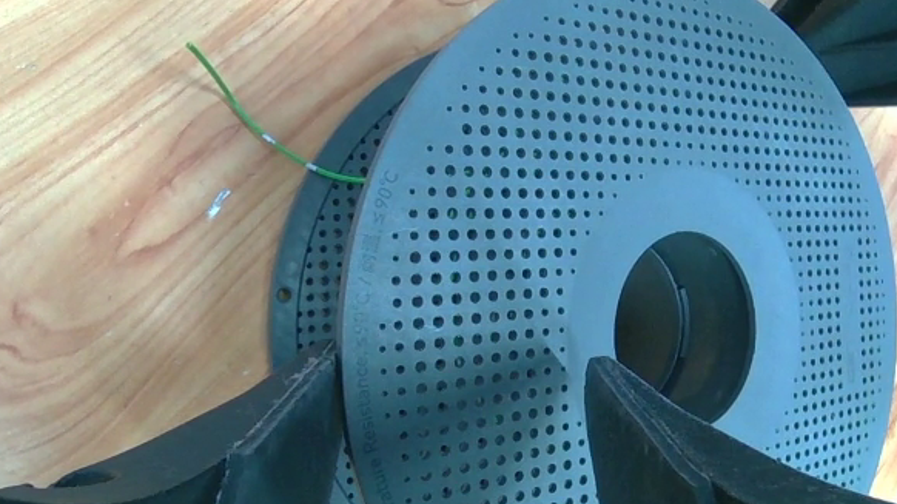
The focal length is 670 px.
teleop check: sideways distance from claw to the perforated spool at (628, 88)? Use a full sentence. With respect to the gripper tips, the lateral displacement of the perforated spool at (628, 88) is 3.9 cm to the right.
If the gripper moves 10 cm in the direction it points, is it still short of the perforated spool at (628, 88), or not? no
